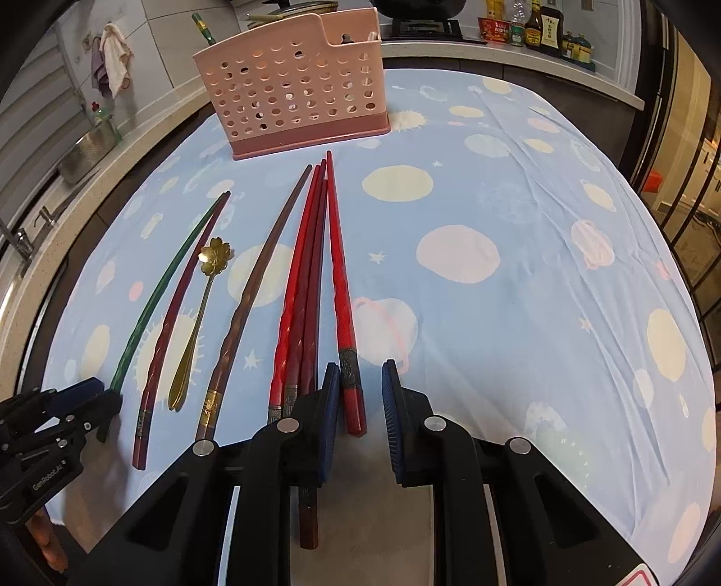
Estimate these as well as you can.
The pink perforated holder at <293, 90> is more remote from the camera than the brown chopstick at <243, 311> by 5.2 centimeters.
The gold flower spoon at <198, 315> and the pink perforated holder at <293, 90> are 22.1 centimeters apart.
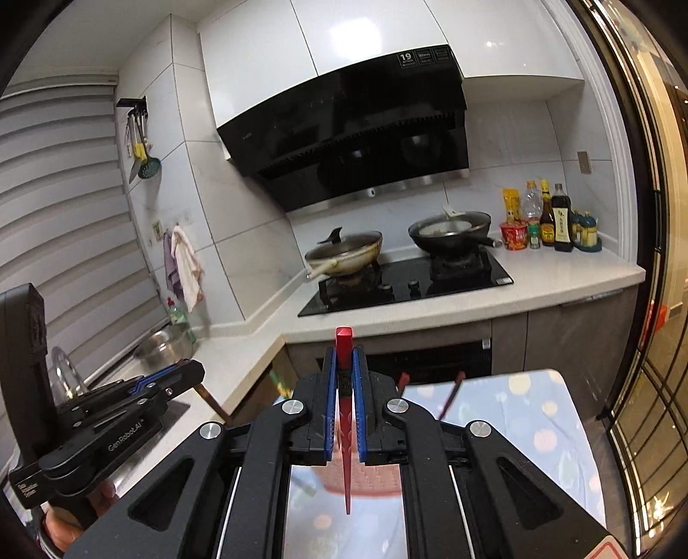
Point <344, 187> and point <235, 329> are 75.6 centimeters apart.
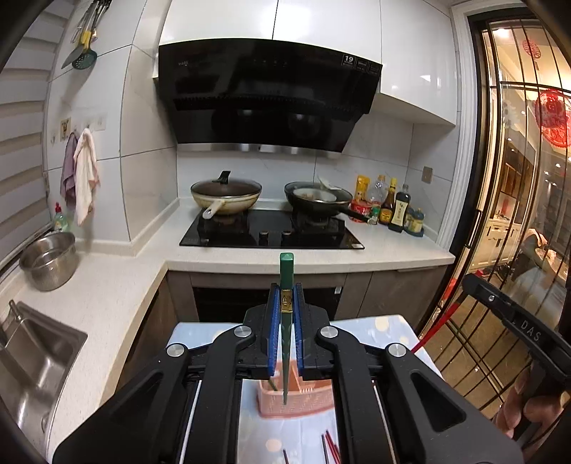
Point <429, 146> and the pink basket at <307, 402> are 138.4 centimeters apart.
